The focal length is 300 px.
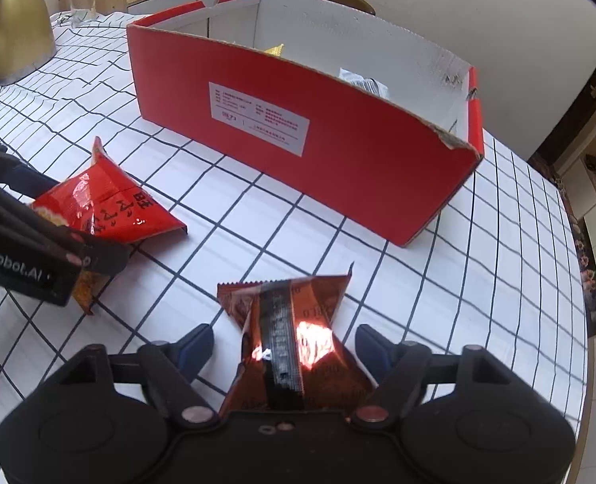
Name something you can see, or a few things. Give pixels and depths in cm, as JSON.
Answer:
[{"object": "copper-brown foil packet", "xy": [289, 331], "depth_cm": 11.2}]

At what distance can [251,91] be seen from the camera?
0.17 m

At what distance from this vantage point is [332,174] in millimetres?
201

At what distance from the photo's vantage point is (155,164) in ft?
0.74

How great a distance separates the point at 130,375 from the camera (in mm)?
75

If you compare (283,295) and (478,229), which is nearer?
(283,295)

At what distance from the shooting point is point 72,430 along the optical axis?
1.49 inches

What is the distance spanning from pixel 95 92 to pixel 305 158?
295mm

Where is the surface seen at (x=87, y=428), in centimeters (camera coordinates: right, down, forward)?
(-4.3, 3.8, 4.0)

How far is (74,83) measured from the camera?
27.8cm

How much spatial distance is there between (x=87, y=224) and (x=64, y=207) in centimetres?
2.1

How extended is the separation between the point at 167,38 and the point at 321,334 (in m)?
0.21

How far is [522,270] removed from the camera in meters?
0.24

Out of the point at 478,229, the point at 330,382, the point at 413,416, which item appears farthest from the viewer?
the point at 478,229

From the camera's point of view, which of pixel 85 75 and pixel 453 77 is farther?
pixel 85 75

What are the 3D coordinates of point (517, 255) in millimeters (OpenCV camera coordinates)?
(236, 11, 254)

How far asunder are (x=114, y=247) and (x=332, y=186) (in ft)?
0.49

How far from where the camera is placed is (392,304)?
0.651ft
